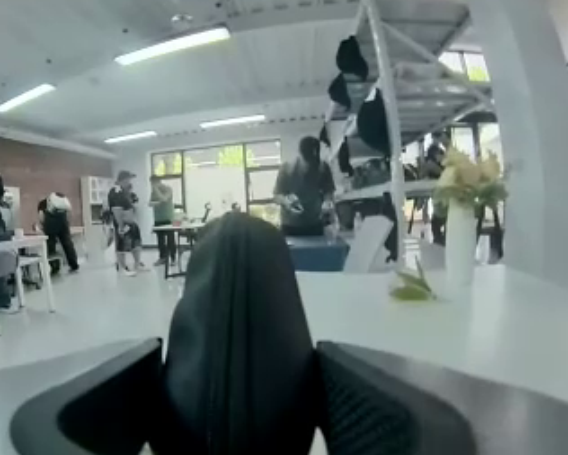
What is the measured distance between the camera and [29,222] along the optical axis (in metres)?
3.81

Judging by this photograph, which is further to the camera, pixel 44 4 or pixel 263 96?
pixel 263 96

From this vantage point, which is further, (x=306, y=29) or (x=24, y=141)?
(x=24, y=141)

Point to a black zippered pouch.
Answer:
[239,358]

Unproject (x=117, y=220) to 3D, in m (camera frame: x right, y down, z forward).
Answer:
(-2.501, -0.084, 3.618)

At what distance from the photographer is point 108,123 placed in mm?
4377

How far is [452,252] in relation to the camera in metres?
0.63

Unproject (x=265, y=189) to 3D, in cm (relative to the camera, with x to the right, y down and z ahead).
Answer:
(-36.7, -75.2, 535.9)

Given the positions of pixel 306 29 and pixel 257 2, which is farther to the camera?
pixel 306 29

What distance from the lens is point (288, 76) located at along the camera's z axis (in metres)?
4.00

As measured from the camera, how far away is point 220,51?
301.3 cm

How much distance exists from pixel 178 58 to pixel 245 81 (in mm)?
1256

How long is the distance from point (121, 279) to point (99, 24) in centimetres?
345.6

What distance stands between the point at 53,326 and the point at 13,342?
42.9 cm

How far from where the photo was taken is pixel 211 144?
5088 millimetres

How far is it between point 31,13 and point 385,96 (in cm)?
319.2

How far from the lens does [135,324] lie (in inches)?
87.47

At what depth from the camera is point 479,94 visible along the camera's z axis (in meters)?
0.97

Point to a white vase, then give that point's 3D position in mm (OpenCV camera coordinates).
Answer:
[461,231], at (423, 13, 607)
